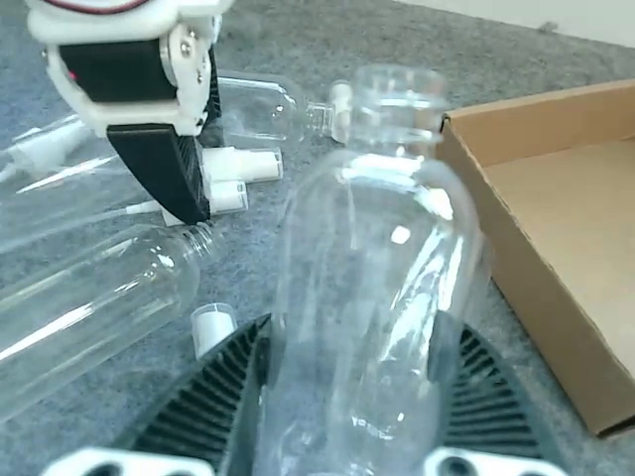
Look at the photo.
<question>is the cardboard box seen at (566, 219) behind point (241, 66) depth-wise</question>
<answer>no</answer>
<question>I need to know: is point (588, 112) over 60 cm from the camera?</question>
<answer>no</answer>
<question>Please tell me whether point (143, 423) or point (504, 178) is farther from the camera.</question>
<answer>point (504, 178)</answer>
<question>Do you think point (211, 329) or point (561, 95) is closer to the camera?</question>
<answer>point (211, 329)</answer>
<question>Q: distance between the cardboard box seen at (566, 219) and point (211, 329), in centimeters?</question>
<answer>18.7 cm</answer>
